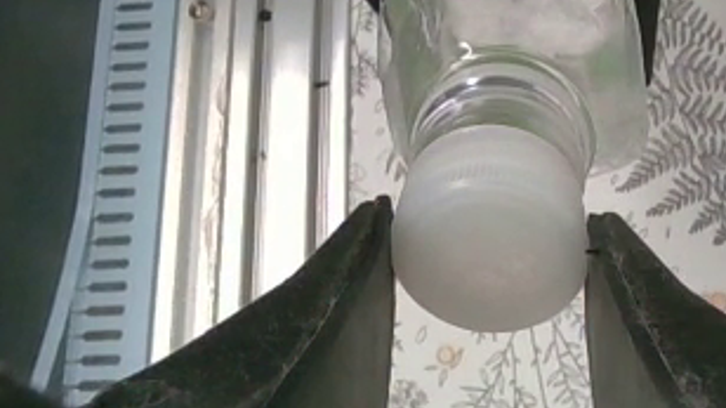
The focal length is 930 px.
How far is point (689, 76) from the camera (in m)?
0.46
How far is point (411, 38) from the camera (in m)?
0.19
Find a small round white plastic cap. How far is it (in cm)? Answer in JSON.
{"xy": [491, 239], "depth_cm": 13.9}
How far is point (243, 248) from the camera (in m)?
0.43
